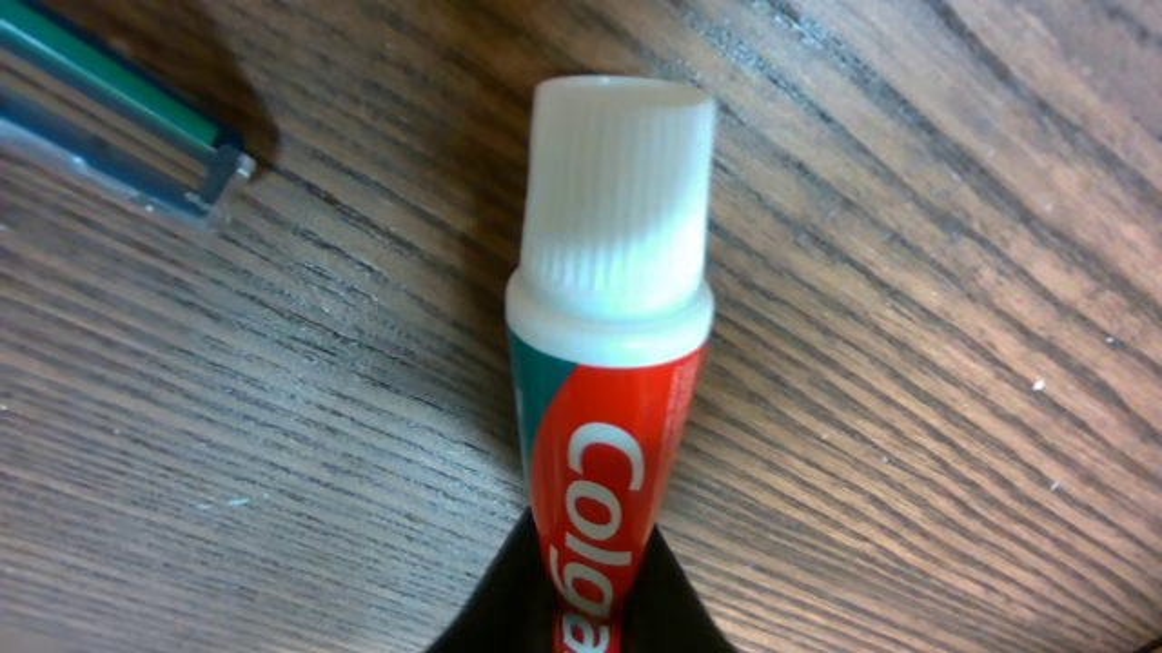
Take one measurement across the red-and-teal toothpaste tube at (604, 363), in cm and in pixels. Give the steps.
True size ≈ 2.1 cm
Edges: (512, 363), (699, 365)
Apparent size = sqrt((699 - 512)^2 + (365 - 363)^2) = 187 px
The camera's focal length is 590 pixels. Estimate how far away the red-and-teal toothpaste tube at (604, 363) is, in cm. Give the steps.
Distance = focal length * true size / apparent size = 590 * 2.1 / 187 = 6.6 cm
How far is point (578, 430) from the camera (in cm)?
6.4
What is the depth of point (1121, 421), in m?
0.092
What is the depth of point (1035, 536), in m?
0.104
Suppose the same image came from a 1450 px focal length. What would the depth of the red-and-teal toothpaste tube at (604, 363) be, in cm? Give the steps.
Distance = focal length * true size / apparent size = 1450 * 2.1 / 187 = 16.3 cm
